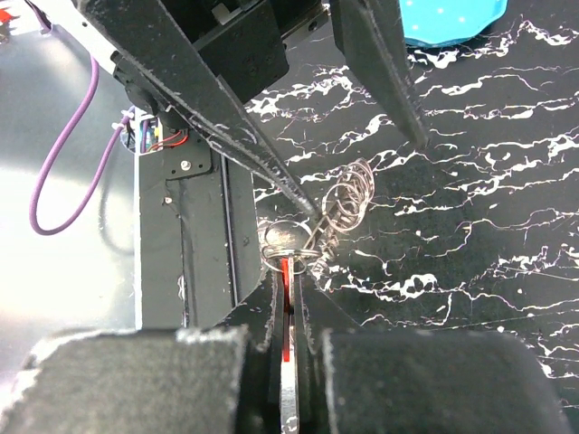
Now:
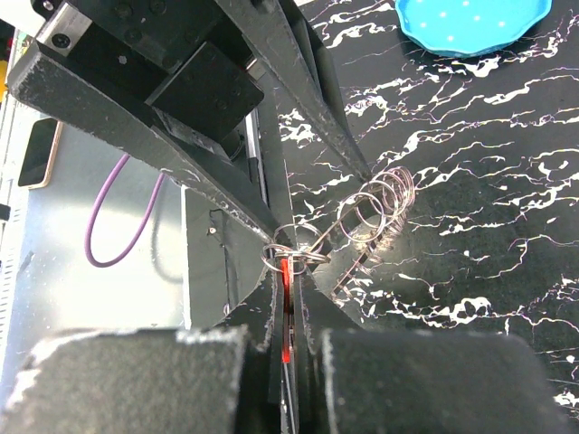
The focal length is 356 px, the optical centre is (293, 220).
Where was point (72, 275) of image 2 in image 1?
[4, 242]
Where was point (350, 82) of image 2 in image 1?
[317, 60]
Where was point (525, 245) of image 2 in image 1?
[469, 227]
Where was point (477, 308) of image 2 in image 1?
[424, 284]
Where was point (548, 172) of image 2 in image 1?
[493, 162]
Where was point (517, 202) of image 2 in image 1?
[465, 188]
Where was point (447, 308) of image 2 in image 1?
[398, 284]
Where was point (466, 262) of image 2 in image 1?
[417, 241]
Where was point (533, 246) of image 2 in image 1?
[476, 228]
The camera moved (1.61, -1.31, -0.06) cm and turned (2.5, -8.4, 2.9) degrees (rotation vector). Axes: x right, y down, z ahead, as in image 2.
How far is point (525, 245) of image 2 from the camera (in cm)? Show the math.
Same point in image 1: (469, 227)
Lens distortion: small
Without the rotation = (469, 227) rotated by (-2.5, 8.4, -2.9) degrees = (540, 233)
Disparity in x = 540 − 525 = 15 px
Pixels from centre = 540 − 293 = 247 px
Depth = (focal length × move right − pixels from centre × move ahead) / disparity = (356 × 1.61 − 247 × (-0.06)) / 15 = (573.16 − (-14.82)) / 15 = 587.98 / 15 = 39.2 cm
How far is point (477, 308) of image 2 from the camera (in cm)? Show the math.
Same point in image 1: (424, 284)
Lens distortion: small
Without the rotation = (424, 284) rotated by (-2.5, 8.4, -2.9) degrees = (492, 297)
Disparity in x = 492 − 477 = 15 px
Pixels from centre = 492 − 293 = 199 px
Depth = (focal length × move right − pixels from centre × move ahead) / disparity = (356 × 1.61 − 199 × (-0.06)) / 15 = (573.16 − (-11.94)) / 15 = 585.1 / 15 = 39.0 cm
